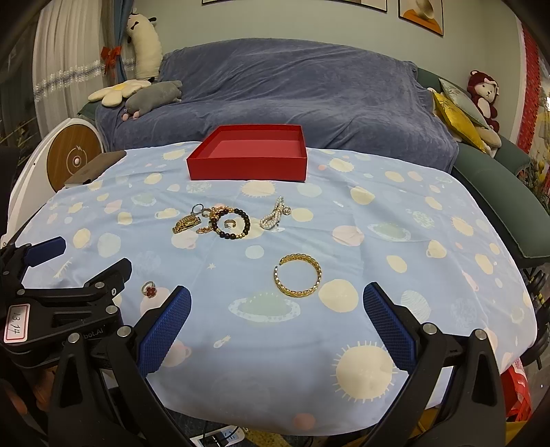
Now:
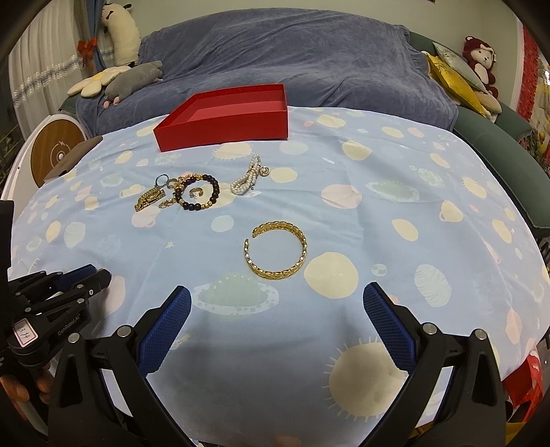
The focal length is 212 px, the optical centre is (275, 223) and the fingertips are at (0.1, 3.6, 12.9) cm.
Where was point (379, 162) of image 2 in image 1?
[380, 206]
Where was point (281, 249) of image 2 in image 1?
[301, 274]
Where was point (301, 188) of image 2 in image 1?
[316, 227]
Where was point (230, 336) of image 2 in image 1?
[262, 337]
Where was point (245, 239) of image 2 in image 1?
[275, 266]
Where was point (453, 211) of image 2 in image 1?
[438, 249]
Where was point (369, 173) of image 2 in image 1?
[371, 216]
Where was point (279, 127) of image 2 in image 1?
[298, 171]
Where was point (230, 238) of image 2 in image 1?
[261, 264]
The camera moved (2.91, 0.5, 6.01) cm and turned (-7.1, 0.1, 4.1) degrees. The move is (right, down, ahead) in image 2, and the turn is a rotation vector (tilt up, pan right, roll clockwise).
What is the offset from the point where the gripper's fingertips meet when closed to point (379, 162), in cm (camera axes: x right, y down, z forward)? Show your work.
Match in image 1: (380, 206)
Lens distortion: too large to triangulate
Depth by eye ~ 27.7 cm
Right of the camera ~ 15.4 cm
Down from the camera ~ -9.0 cm
Offset = (right, down, depth) - fingertips = (15.4, -9.0, 27.7) - (0.1, 3.6, 12.9) = (15.3, -12.6, 14.8) cm
Is that point where the fingertips would close? no
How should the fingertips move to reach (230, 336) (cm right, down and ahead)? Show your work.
Match in image 1: (262, 337)
Lens distortion: too large to triangulate
Depth by eye ~ 14.0 cm
Right of the camera ~ -3.4 cm
Down from the camera ~ 8.5 cm
Offset = (right, down, depth) - fingertips = (-3.4, 8.5, 14.0) - (0.1, 3.6, 12.9) = (-3.5, 4.9, 1.1) cm
Is that point where the fingertips would close? no
